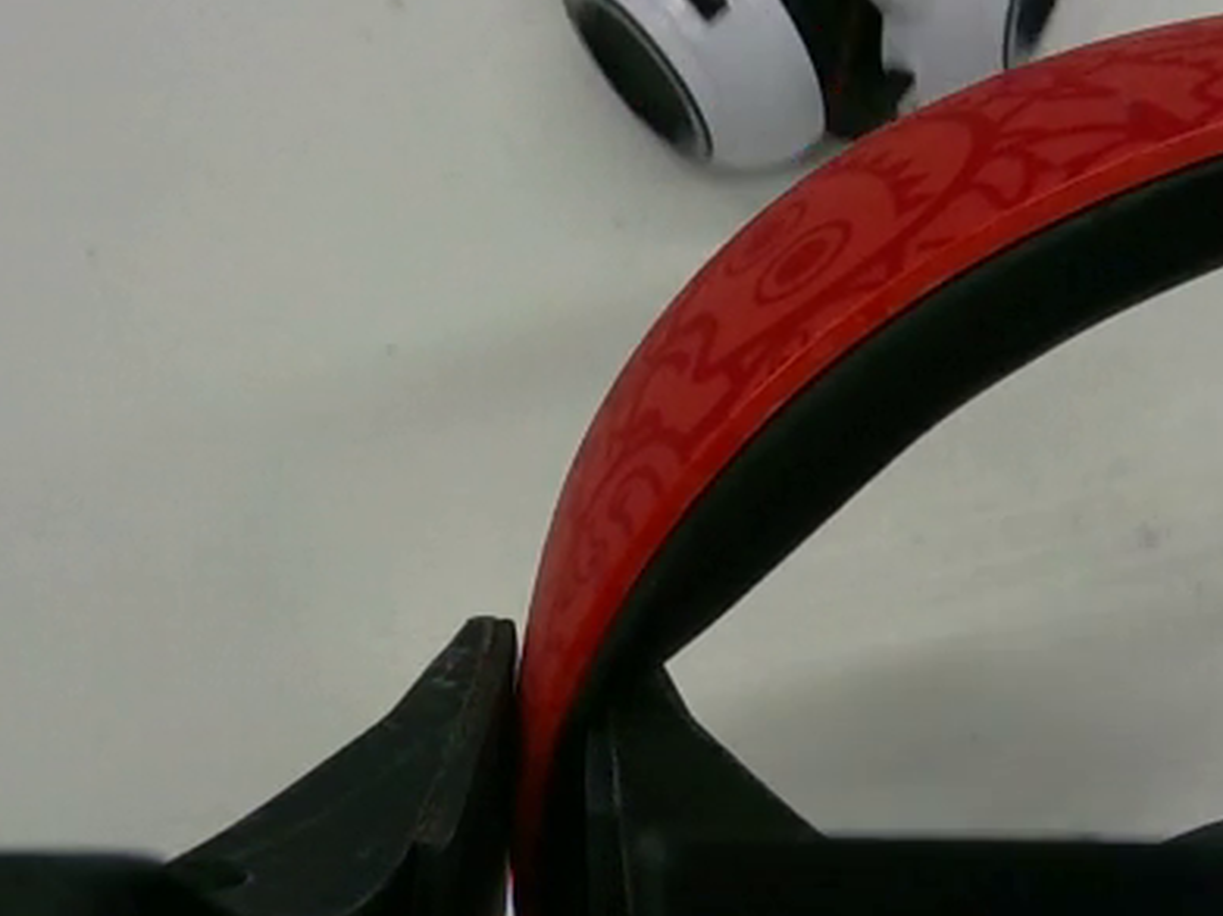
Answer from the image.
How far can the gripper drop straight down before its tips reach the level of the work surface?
Approx. 22.7 cm

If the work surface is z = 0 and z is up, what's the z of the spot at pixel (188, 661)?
Approx. 0.0 cm

